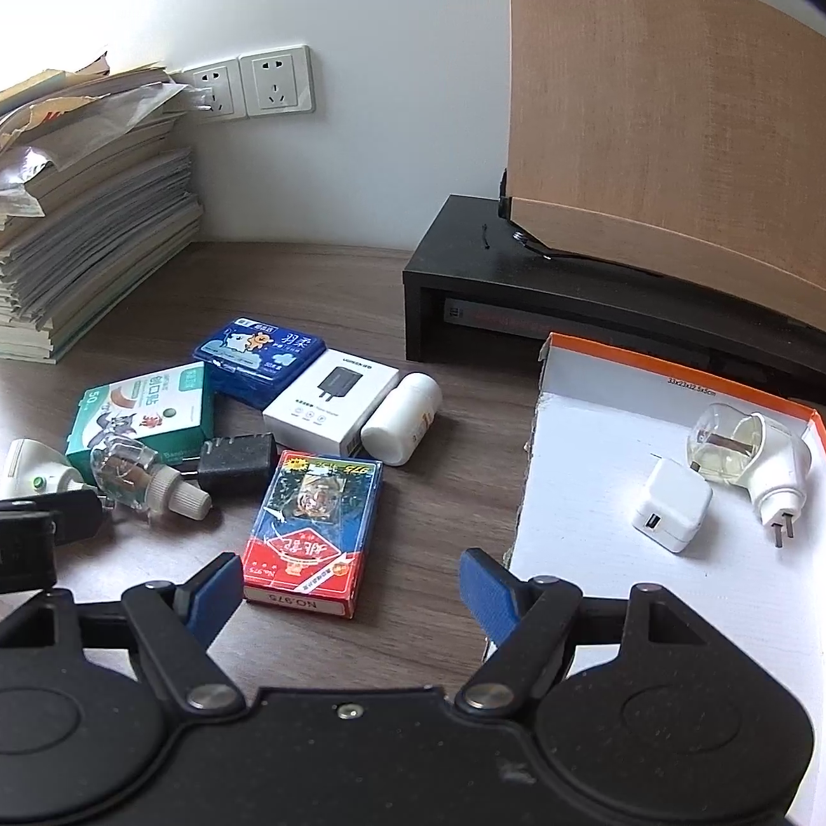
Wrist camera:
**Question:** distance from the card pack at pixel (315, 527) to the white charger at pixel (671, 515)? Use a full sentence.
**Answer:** The Euclidean distance from the card pack to the white charger measures 0.189 m.

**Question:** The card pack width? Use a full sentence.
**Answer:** To grasp the card pack, the gripper must open about 0.059 m.

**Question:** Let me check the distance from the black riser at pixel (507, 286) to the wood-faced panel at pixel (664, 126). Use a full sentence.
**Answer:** As the crow flies, the black riser to the wood-faced panel is 0.189 m.

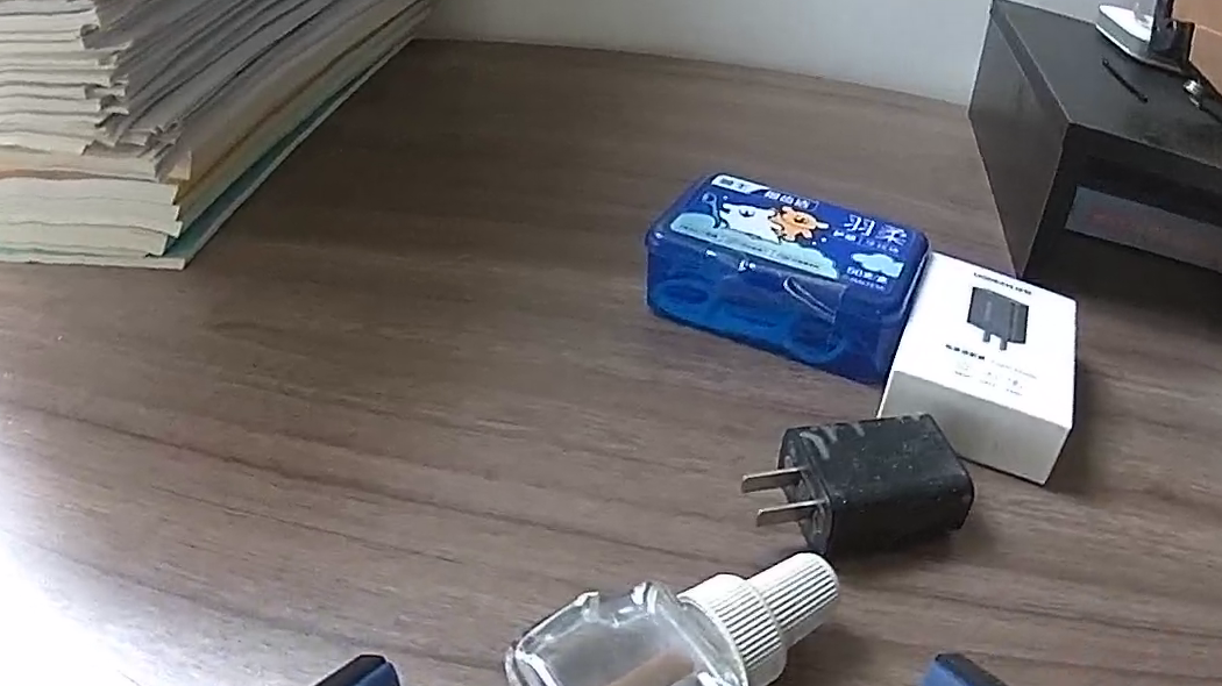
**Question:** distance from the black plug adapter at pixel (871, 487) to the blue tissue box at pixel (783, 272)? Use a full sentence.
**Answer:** The Euclidean distance from the black plug adapter to the blue tissue box at pixel (783, 272) measures 0.082 m.

